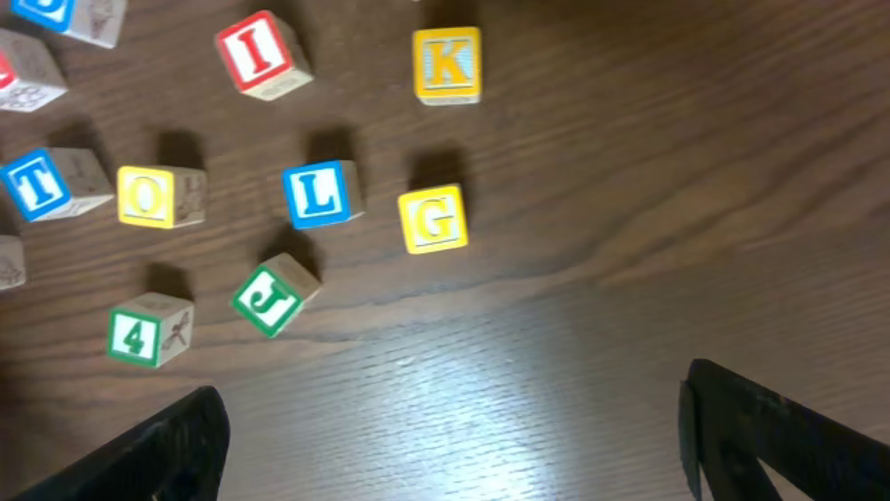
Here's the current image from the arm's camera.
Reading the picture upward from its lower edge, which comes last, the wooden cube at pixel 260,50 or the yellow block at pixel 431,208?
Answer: The wooden cube.
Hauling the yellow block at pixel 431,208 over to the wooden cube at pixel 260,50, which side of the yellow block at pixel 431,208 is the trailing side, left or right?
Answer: Right.
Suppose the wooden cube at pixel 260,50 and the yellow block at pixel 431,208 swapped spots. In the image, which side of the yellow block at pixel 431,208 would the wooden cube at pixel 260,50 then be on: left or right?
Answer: Right.
